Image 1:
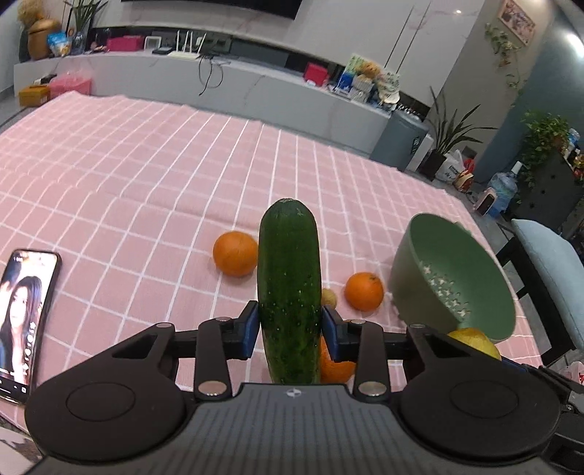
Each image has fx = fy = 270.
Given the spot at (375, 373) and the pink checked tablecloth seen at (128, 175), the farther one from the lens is the pink checked tablecloth seen at (128, 175).
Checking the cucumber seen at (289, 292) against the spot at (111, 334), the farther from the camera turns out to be the spot at (111, 334).
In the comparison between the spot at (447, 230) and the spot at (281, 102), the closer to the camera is the spot at (447, 230).
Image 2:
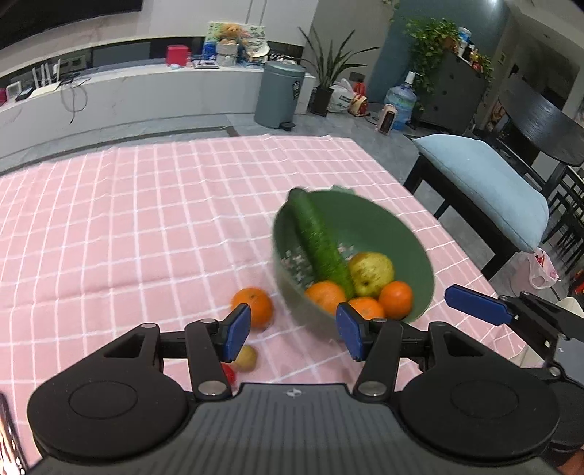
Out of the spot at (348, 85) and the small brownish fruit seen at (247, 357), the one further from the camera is the spot at (348, 85).
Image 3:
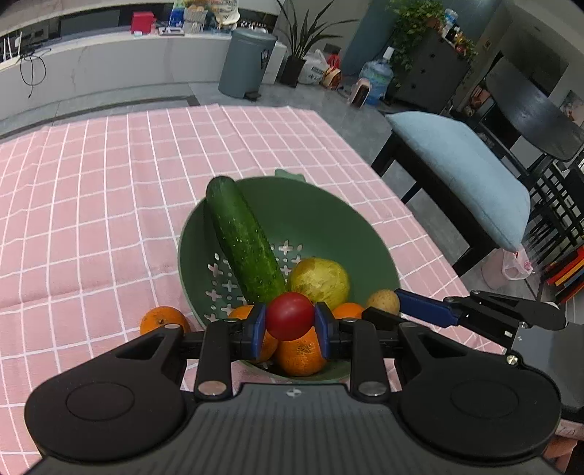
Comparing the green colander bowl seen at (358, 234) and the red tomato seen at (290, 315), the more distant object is the green colander bowl.
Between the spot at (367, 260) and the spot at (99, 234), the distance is 29.1cm.
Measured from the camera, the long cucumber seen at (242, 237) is 20.7cm away.
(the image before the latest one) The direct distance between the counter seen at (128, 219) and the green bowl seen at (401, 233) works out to 37.7cm.
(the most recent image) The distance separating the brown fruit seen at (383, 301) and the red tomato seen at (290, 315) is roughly 7.8cm.
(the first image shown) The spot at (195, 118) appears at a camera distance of 48.8cm.
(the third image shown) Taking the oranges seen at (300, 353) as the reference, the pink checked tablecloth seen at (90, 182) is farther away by 8.1cm.
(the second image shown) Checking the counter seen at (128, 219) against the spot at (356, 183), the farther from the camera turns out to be the spot at (356, 183).
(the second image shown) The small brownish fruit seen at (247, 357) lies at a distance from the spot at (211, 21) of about 187.5cm.
